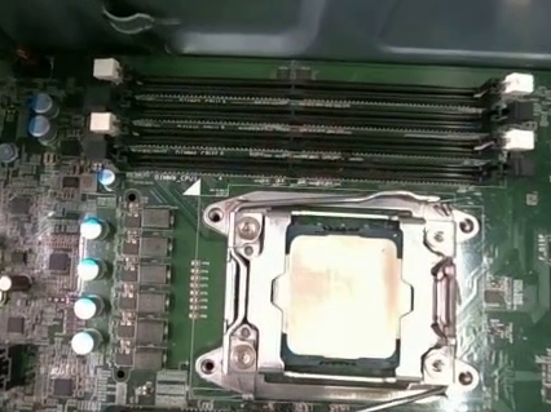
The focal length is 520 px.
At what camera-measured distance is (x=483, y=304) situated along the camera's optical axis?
193mm

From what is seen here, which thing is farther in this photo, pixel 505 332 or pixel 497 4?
pixel 505 332

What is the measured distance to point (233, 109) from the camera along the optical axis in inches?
7.72

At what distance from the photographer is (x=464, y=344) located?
19.1 cm

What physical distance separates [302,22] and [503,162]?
87 mm

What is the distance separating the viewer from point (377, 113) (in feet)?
0.652

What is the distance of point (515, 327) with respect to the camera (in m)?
0.193

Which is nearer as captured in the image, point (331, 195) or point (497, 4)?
point (497, 4)

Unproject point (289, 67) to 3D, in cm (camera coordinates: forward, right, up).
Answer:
(20.2, 0.5, 5.3)

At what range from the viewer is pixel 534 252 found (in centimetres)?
19.8

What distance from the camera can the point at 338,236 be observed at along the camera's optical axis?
18.7 centimetres

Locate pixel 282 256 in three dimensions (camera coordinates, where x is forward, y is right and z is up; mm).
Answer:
(185, 2, -18)

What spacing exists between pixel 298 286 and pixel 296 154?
0.164 ft

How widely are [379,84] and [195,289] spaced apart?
104 millimetres

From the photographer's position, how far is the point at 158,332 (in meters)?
0.178

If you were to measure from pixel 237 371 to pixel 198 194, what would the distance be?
0.067 meters
